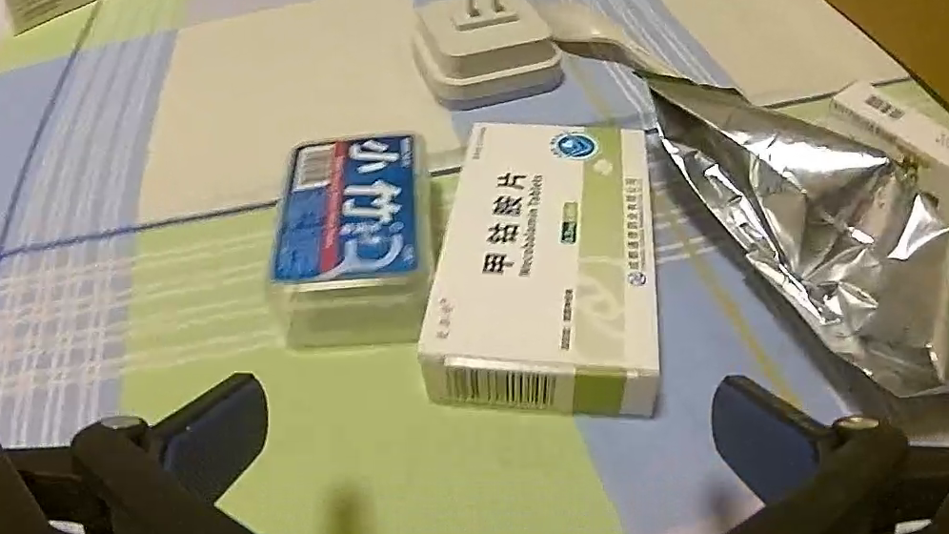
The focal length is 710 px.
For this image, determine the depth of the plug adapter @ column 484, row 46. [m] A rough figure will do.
0.32 m
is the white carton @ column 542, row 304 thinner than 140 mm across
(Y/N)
Y
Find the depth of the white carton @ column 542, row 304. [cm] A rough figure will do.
22 cm
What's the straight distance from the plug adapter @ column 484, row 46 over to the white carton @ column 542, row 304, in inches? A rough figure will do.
6 in
